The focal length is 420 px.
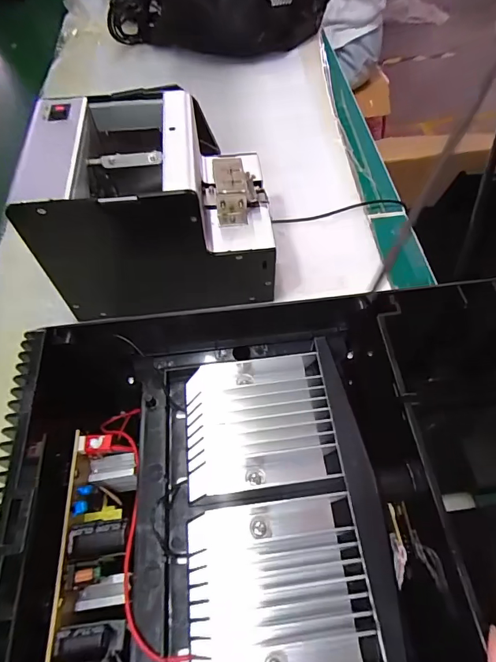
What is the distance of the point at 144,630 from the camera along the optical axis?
192 millimetres

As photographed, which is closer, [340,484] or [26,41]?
[340,484]

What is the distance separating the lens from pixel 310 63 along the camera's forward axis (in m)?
0.62

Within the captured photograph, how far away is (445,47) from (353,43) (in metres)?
1.59

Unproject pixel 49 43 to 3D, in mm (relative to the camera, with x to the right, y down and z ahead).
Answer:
(-449, -653, 921)

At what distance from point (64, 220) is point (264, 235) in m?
0.15

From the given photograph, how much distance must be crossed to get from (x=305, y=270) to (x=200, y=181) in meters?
0.13

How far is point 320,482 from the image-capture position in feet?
0.65

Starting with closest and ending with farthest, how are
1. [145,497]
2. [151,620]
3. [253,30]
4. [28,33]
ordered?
[151,620], [145,497], [253,30], [28,33]

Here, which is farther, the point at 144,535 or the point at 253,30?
the point at 253,30

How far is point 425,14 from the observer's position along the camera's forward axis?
2192 millimetres

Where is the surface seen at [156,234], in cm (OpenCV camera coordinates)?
(-6.7, -7.2, 30.4)

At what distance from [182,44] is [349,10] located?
23.69 inches

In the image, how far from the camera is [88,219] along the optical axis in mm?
283

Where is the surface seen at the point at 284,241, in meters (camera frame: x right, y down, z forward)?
(0.039, -0.095, 0.432)

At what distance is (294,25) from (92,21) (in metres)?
0.34

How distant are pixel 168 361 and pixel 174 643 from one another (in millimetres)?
134

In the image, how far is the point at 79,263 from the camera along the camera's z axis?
0.32m

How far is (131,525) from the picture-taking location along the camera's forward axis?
0.21 metres

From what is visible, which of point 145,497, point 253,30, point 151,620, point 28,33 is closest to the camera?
point 151,620

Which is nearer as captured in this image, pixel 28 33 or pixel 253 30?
pixel 253 30

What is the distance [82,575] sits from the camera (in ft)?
0.66

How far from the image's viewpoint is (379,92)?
1154 mm
